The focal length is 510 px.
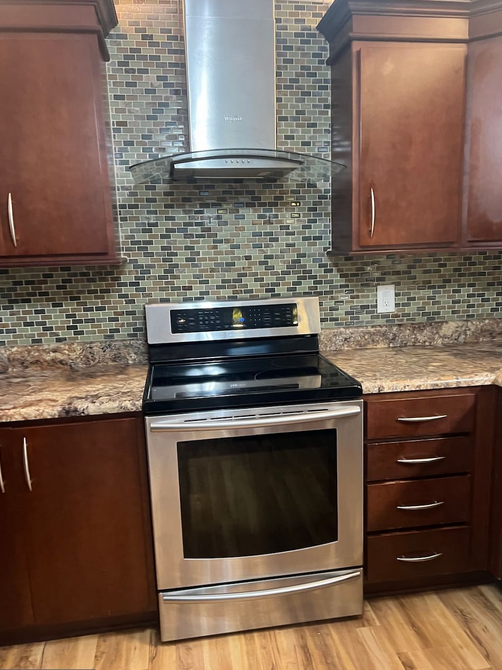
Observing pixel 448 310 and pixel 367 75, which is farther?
pixel 448 310

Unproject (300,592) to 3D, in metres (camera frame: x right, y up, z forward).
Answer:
(0.17, -0.88, 1.75)

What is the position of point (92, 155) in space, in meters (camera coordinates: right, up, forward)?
(-0.54, 0.61, 1.76)

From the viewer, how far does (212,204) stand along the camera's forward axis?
2.12 metres

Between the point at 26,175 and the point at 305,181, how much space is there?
42.1 inches

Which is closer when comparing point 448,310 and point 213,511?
point 213,511

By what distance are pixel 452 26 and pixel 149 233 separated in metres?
1.36

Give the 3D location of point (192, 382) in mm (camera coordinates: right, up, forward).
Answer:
(-207, -167, 1808)

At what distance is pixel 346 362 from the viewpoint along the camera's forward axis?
2.02 metres

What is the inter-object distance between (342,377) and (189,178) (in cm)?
99

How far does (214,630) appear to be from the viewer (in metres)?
1.74

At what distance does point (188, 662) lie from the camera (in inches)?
65.2

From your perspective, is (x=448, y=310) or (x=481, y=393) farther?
(x=448, y=310)

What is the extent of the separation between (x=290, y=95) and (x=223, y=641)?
2062 millimetres

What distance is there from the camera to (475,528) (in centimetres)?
185

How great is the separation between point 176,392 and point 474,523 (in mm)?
1178

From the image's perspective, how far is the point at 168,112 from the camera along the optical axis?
2.03 m

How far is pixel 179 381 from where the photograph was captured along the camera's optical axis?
6.01ft

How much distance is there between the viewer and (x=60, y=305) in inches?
81.7

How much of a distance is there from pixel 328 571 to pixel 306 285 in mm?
1136

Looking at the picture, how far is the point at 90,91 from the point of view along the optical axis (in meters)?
1.73
